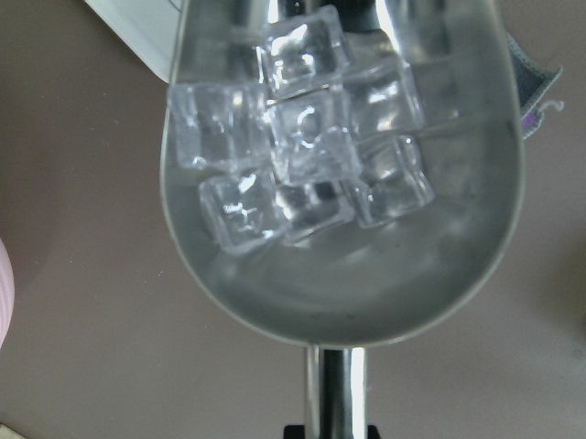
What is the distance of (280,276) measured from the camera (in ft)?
0.49

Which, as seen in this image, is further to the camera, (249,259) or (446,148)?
(446,148)

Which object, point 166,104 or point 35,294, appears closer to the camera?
point 166,104

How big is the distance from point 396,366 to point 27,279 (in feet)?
1.04

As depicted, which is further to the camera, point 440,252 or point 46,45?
point 46,45

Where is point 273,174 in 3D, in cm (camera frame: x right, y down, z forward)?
(-0.8, -1.7, 16.1)

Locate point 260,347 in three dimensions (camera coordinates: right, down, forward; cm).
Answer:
(-2.9, 11.1, 36.5)

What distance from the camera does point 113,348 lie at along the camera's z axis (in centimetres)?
36.4

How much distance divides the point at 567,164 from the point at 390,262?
9.05 inches

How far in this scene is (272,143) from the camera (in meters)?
0.16

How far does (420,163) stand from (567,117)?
0.19 metres

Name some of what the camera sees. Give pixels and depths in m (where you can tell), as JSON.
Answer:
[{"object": "trough", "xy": [348, 284], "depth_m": 0.149}, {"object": "cubes", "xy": [302, 147]}]

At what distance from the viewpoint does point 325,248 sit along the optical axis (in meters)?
0.16

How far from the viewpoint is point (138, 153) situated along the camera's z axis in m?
0.30

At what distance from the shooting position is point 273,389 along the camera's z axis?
38.2cm

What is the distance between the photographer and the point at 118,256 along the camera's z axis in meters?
0.33

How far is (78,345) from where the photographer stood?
36.3cm

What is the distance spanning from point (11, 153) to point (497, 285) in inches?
15.15
